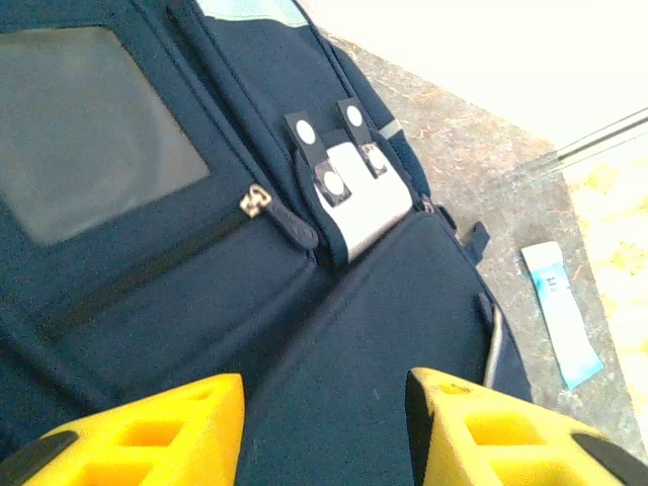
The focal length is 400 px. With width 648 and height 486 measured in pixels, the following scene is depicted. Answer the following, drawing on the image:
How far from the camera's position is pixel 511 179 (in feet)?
1.83

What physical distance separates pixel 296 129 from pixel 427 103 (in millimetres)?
326

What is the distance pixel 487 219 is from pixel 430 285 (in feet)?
0.93

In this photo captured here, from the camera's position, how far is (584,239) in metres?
0.69

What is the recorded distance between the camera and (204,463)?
6.9 cm

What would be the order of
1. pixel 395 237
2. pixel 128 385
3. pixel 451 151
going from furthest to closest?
pixel 451 151
pixel 395 237
pixel 128 385

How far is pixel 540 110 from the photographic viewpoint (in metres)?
0.60

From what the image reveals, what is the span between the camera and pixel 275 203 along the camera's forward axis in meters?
0.20

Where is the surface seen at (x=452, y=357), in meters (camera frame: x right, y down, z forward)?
(0.081, 0.069, 0.241)

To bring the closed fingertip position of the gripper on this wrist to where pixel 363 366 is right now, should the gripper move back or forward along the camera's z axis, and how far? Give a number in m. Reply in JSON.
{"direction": "forward", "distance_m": 0.097}

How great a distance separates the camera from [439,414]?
0.225ft

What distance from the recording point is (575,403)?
0.48 meters

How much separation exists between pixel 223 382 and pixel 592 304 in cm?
66.6

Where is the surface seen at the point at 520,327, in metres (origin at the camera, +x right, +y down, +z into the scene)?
(0.234, 0.097, 0.458)

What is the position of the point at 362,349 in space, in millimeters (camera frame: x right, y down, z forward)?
(21, 51, 193)

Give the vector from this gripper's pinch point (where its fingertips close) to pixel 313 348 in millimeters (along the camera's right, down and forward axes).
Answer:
(-4, 11, 79)

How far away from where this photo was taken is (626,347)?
61.9 cm

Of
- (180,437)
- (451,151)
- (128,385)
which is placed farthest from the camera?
(451,151)

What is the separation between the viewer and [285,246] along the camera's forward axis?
0.640 feet

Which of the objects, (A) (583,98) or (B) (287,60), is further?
(A) (583,98)

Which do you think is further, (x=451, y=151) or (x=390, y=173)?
(x=451, y=151)

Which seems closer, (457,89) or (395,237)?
(395,237)

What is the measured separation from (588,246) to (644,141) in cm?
18.6

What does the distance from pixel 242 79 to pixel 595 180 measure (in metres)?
0.71

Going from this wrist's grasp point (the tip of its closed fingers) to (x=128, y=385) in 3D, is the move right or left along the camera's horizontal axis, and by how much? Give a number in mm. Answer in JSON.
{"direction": "left", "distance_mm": 69}

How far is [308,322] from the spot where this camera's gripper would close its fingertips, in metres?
0.09

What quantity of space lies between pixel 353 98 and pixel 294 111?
0.211ft
